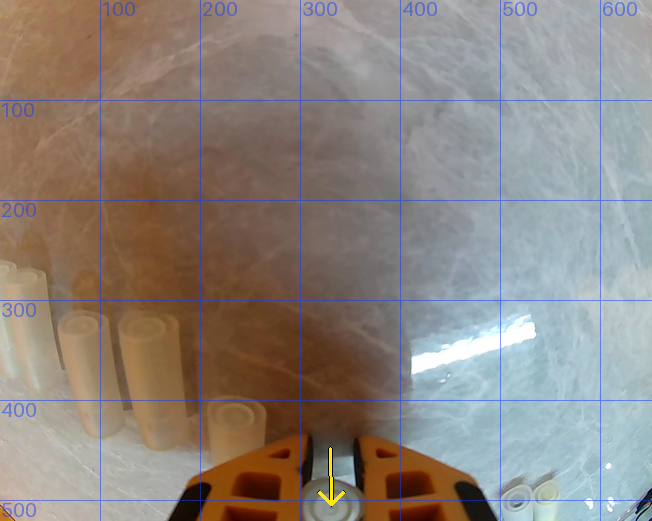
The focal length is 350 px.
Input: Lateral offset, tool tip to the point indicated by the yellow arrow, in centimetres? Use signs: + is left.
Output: -0.5
